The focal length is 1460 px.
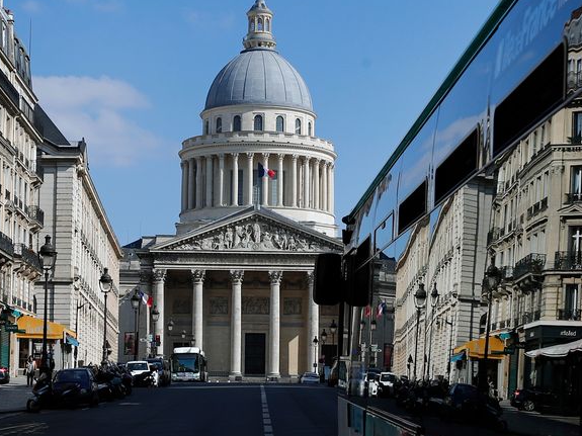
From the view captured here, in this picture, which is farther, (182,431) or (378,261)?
(182,431)

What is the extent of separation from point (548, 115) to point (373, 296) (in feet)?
15.0

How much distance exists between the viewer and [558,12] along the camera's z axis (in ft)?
16.0

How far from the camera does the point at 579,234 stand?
15.2ft

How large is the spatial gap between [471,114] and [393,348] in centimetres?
246

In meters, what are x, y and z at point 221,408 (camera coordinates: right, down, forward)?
(-1.94, 5.30, 40.57)

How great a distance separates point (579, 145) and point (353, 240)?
23.8 feet

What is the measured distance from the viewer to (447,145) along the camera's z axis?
6.82 meters

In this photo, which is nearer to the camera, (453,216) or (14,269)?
(453,216)

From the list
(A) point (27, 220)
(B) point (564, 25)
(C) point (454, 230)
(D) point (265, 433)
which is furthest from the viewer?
(A) point (27, 220)

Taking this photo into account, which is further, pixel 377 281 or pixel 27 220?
pixel 27 220

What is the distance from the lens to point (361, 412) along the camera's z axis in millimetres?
9587

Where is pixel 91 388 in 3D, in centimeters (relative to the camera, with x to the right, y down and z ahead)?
(-570, 489, 4158)

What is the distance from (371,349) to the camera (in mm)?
9113

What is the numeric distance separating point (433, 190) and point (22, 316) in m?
62.7

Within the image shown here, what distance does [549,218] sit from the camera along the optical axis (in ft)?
16.1

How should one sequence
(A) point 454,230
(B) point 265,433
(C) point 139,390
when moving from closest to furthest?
1. (A) point 454,230
2. (B) point 265,433
3. (C) point 139,390

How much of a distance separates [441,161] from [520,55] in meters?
1.67

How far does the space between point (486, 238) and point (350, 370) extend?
5273mm

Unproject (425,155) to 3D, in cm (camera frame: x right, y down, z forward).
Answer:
(70, -33, 765)

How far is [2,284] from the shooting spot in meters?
67.8

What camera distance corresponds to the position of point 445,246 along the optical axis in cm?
647

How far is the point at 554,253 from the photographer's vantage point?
4.86 meters
